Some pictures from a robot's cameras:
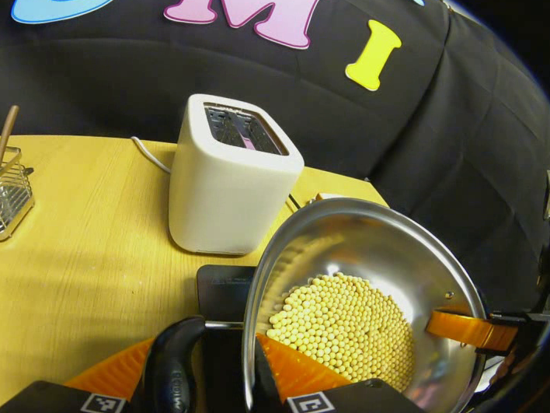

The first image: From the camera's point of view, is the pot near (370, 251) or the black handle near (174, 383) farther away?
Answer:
pot
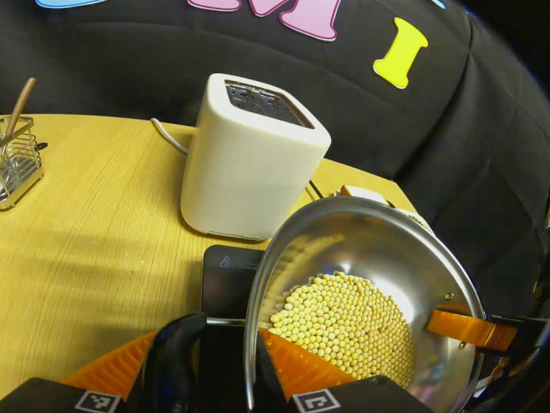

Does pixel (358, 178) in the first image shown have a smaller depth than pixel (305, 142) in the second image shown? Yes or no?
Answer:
no
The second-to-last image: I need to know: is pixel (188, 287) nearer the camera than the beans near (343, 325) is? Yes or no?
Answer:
no
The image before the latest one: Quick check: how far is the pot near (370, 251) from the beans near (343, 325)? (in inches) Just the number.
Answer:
3.6
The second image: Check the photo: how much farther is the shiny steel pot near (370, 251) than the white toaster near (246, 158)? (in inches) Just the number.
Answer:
1.5
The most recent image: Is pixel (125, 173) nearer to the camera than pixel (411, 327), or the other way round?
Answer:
pixel (411, 327)
